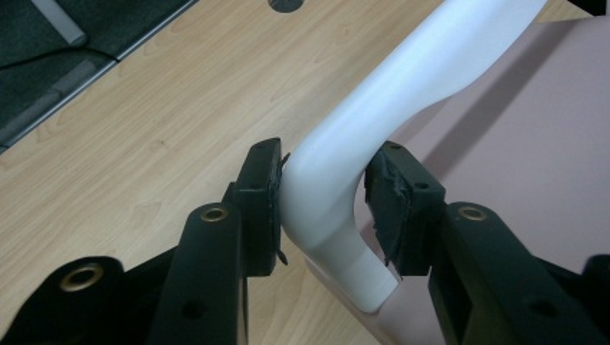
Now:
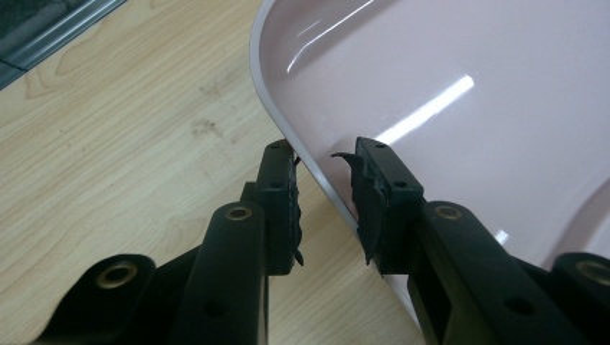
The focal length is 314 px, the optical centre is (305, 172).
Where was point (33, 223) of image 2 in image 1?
[42, 222]
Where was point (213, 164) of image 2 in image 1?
[164, 167]
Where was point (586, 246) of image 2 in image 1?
hidden
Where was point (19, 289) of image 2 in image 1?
[32, 268]
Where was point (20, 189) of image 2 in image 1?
[33, 201]
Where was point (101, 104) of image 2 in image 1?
[88, 139]
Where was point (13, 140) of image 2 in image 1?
[28, 170]
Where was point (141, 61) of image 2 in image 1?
[114, 109]
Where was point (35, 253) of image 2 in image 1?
[43, 242]
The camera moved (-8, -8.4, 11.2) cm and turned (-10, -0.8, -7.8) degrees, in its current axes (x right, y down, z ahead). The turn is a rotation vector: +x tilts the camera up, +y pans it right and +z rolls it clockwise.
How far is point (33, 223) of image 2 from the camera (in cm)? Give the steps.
Same point in image 1: (42, 222)
Lens distortion: small
Corrected for the turn = (42, 222) rotated by (10, 0.8, 7.8) degrees = (49, 131)
Parallax in y = 131 - 223 = -92 px
Pixels from centre = 131 - 172 = -41 px
Depth = (focal length × move down - pixels from centre × move ahead) / parallax = (314 × (-8.4) - (-41) × 11.2) / (-92) = (-2637.6 - (-459.2)) / (-92) = -2178.4 / (-92) = 23.7 cm
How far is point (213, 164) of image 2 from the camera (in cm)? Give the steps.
Same point in image 1: (164, 167)
Lens distortion: small
Corrected for the turn = (164, 167) rotated by (10, 0.8, 7.8) degrees = (172, 92)
Parallax in y = 92 - 164 = -72 px
Pixels from centre = 92 - 172 = -80 px
Depth = (focal length × move down - pixels from centre × move ahead) / parallax = (314 × (-8.4) - (-80) × 11.2) / (-72) = (-2637.6 - (-896)) / (-72) = -1741.6 / (-72) = 24.2 cm
